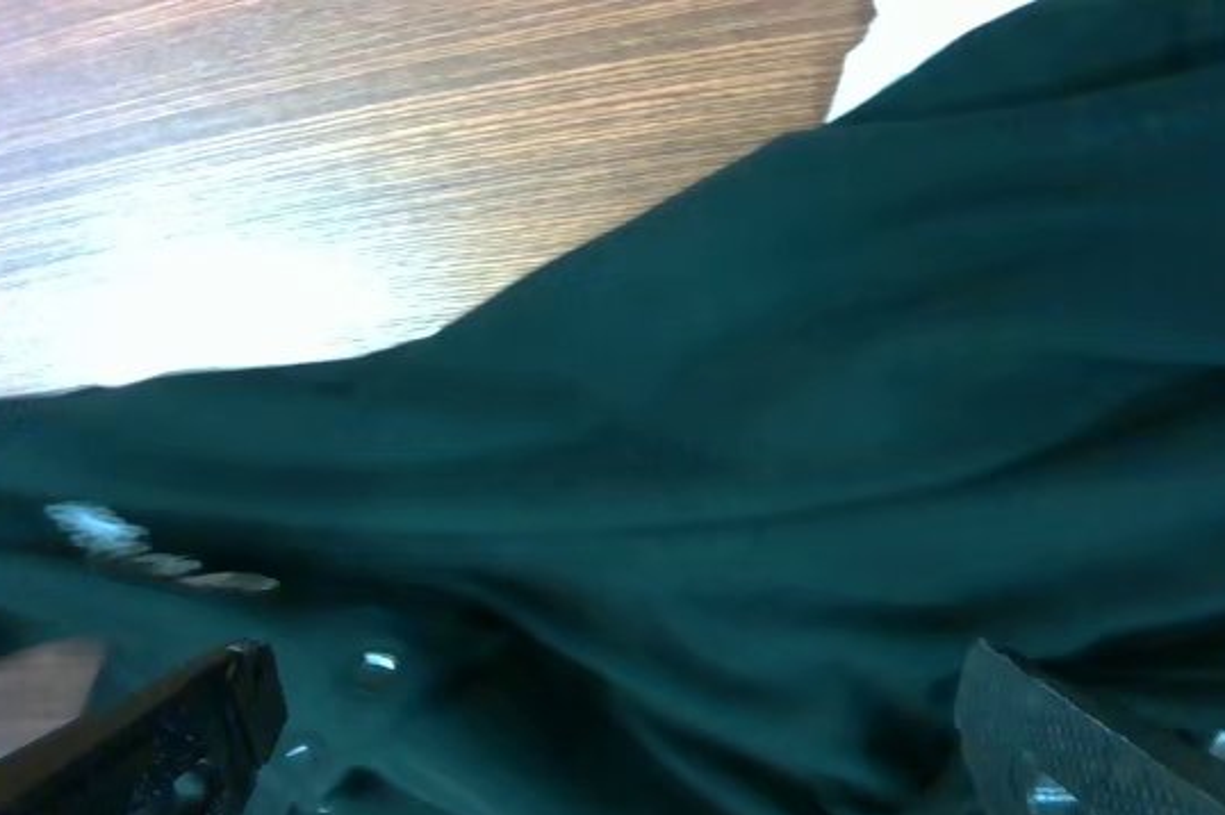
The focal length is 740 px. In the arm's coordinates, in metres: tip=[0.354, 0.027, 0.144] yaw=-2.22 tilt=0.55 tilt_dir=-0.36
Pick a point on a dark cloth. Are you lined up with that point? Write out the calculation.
Dark cloth: pixel (911, 406)
Where the gripper would land: (702, 556)
Error right in the image ≈ 0.068 m
Error up in the image ≈ 0.049 m
Image right, in the arm's axes = (cos(yaw), sin(yaw)) = (cos(-2.22), sin(-2.22)) = (-0.605, -0.797)
Image up, in the arm's axes = (-sin(yaw), cos(yaw)) = (0.797, -0.605)
Move = error right · image right + error up · image up = 0.068 · (-0.605, -0.797) + 0.049 · (0.797, -0.605) = (-0.002, -0.084) m
Goal = tip + move = (0.354, 0.027) + (-0.002, -0.084) = (0.352, -0.057) m
Length of the move = √((-0.002)² + (-0.084)²) = 0.084 m
Lined up (within 0.02 m)? 0.084 ≥ 0.02, so no
